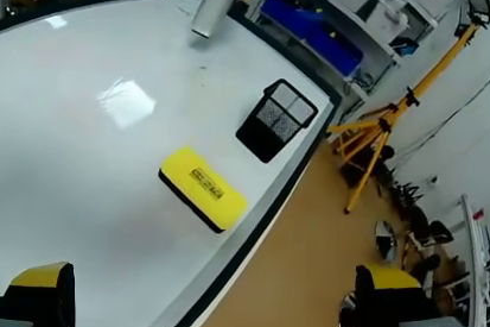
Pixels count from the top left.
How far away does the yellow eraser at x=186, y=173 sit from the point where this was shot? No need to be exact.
29 cm.
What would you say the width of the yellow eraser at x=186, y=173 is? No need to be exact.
5 cm.
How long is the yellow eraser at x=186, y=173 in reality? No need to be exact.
11 cm.
